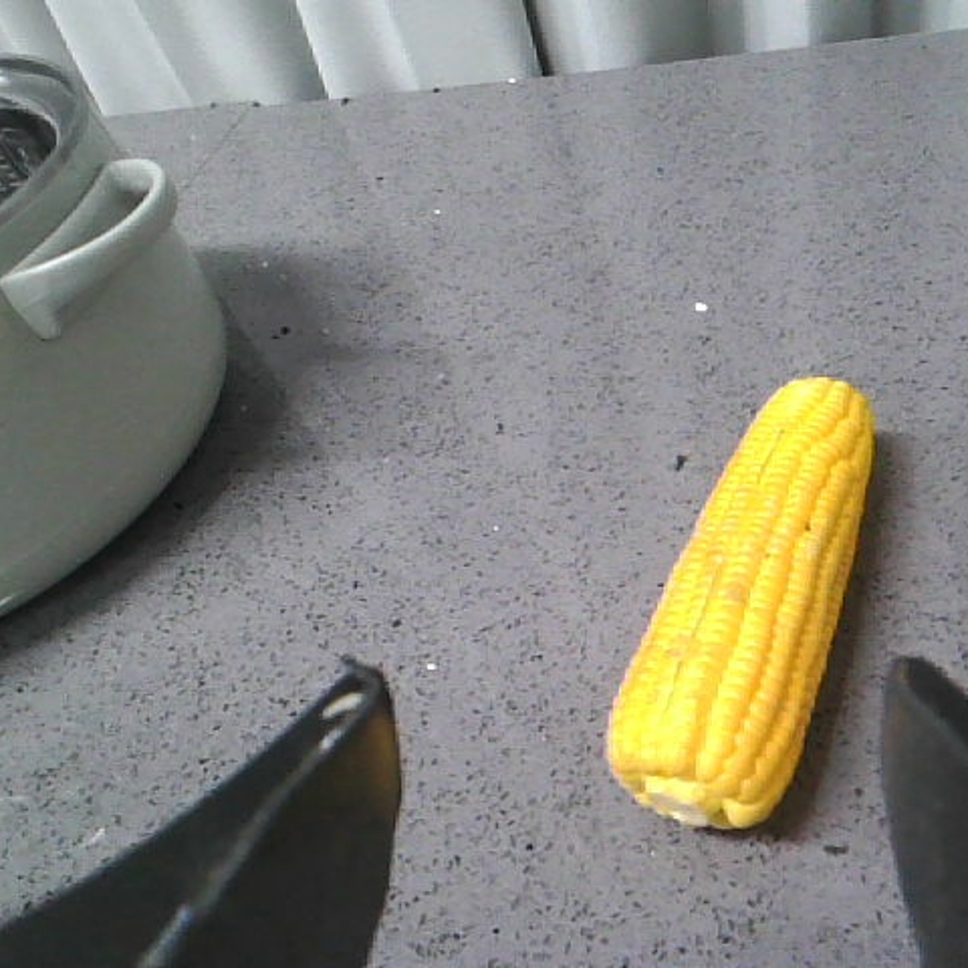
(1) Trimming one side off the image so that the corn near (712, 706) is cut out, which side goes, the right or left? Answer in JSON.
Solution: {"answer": "right"}
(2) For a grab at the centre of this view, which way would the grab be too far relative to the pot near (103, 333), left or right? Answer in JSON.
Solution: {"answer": "right"}
